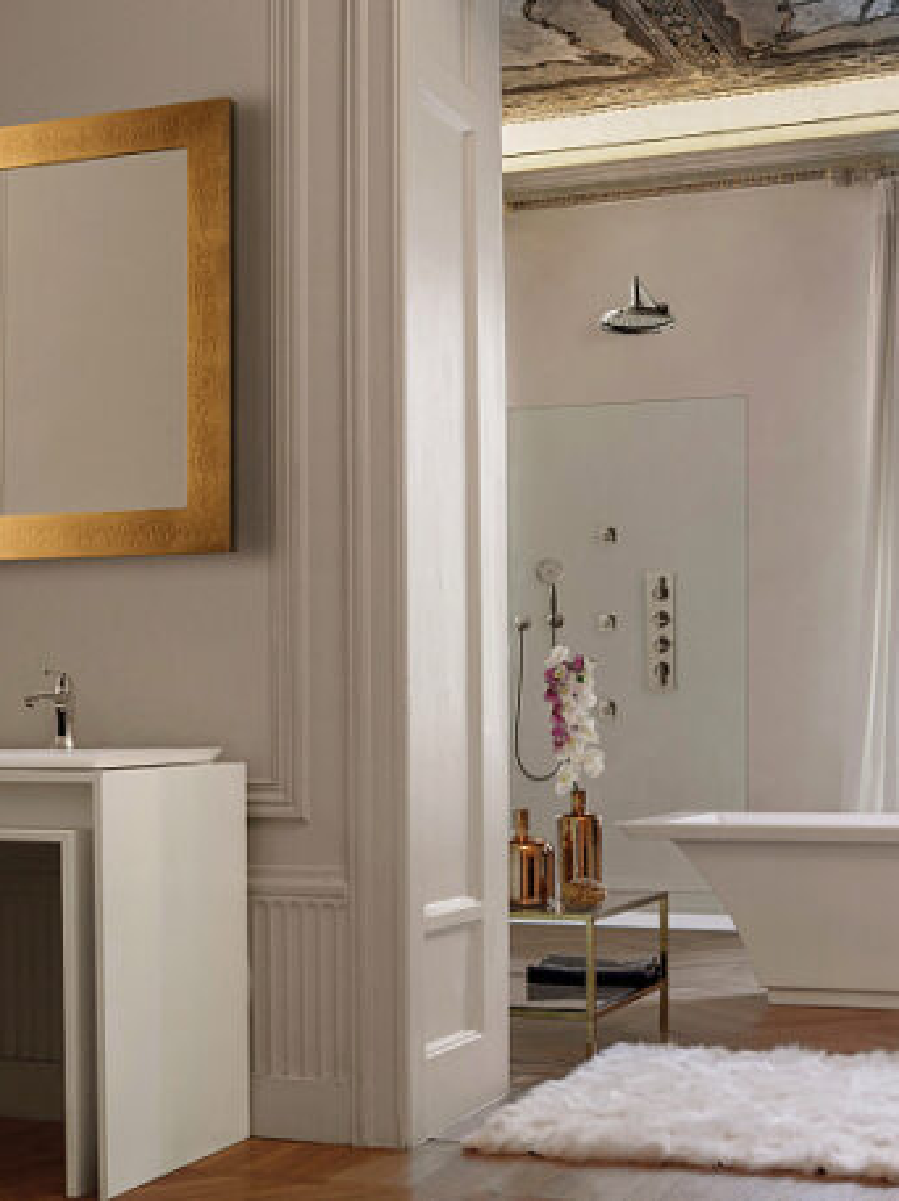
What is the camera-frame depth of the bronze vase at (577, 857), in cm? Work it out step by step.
Edges: (579, 787), (581, 911)
Actual span parallel to the image plane ≈ 31.1 cm
Span in pixels = √((581 − 579)² + (911 − 787)²) = 124 px
Focal length ≈ 1930 px
Depth = focal length × actual span / span in pixels = 1930 × 31.1 / 124 = 484.1 cm
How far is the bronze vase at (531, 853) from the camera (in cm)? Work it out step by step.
Edges: (528, 808), (528, 910)
Actual span parallel to the image plane ≈ 24.6 cm
Span in pixels = 910 − 808 = 102 px
Depth = focal length × actual span / span in pixels = 1930 × 24.6 / 102 = 465.5 cm
